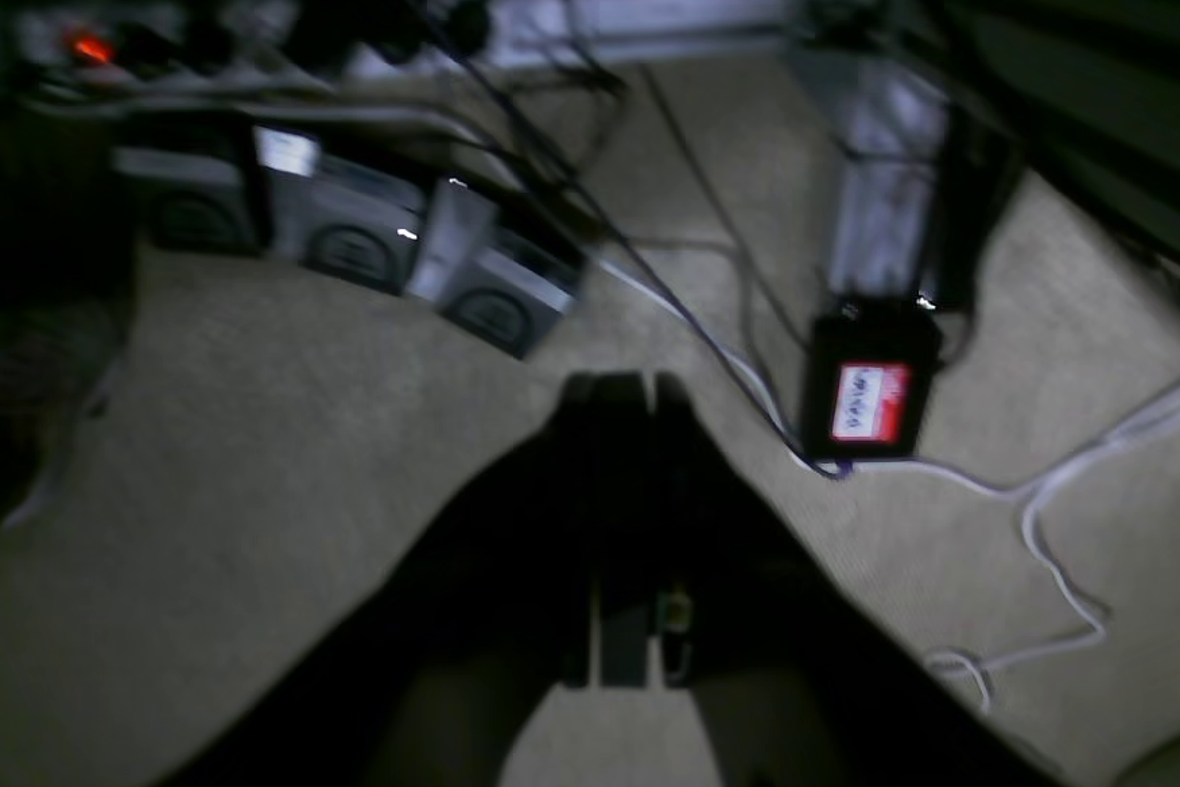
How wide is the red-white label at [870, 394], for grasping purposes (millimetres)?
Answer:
60 mm
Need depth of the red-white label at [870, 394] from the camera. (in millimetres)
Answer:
605 mm
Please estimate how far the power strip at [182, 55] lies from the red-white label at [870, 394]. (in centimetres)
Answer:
54.7 cm
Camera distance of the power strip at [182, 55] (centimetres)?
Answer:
45.9 cm
